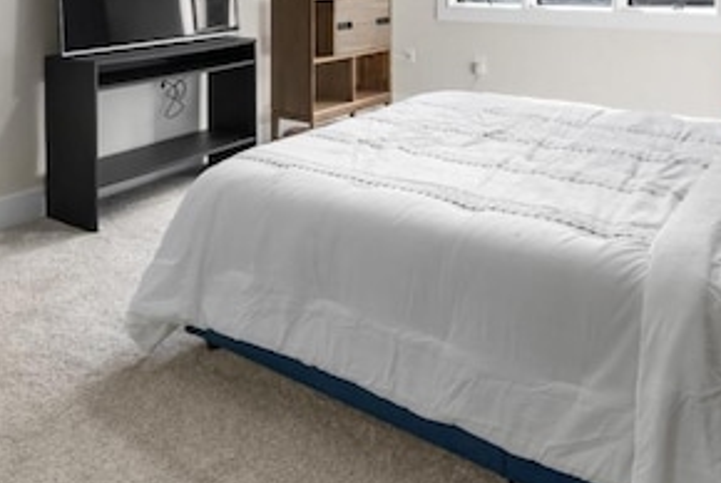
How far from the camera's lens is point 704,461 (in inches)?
62.4

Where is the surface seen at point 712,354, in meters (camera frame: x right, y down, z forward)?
(0.63, 0.20, 1.58)

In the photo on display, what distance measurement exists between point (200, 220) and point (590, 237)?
1.12 meters

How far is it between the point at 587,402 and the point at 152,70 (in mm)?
3078

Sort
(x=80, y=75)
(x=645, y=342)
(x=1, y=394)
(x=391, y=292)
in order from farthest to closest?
1. (x=80, y=75)
2. (x=1, y=394)
3. (x=391, y=292)
4. (x=645, y=342)

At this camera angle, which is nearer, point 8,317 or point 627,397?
point 627,397

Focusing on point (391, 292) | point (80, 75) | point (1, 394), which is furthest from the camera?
point (80, 75)

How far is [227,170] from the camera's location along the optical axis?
97.3 inches

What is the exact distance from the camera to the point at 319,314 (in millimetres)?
2187

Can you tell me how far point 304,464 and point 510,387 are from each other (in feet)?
1.85

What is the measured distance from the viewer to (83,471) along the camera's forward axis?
2085mm

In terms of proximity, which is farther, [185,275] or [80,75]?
[80,75]

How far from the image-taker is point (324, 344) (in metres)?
2.17

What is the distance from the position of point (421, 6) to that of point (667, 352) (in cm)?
474

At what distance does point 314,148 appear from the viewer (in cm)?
266

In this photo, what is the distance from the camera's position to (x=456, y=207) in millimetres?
2076

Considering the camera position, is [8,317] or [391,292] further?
[8,317]

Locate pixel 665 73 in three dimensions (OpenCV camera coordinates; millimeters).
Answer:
(1820, -1009, 5077)

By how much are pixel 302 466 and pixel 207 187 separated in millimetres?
816

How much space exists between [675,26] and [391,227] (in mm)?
3623

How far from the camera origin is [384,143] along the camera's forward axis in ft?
9.10

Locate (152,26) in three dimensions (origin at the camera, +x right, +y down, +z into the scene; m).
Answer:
(-1.04, -1.08, 4.22)

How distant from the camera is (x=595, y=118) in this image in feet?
10.2
